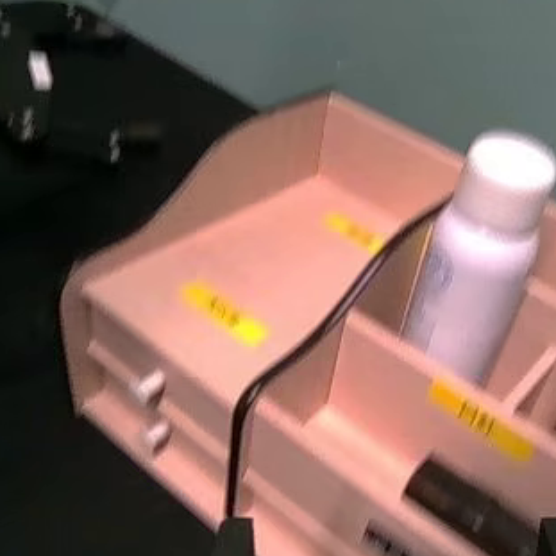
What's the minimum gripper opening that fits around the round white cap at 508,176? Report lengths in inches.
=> 1.3 in
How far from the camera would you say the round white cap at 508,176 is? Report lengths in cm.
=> 25.7 cm
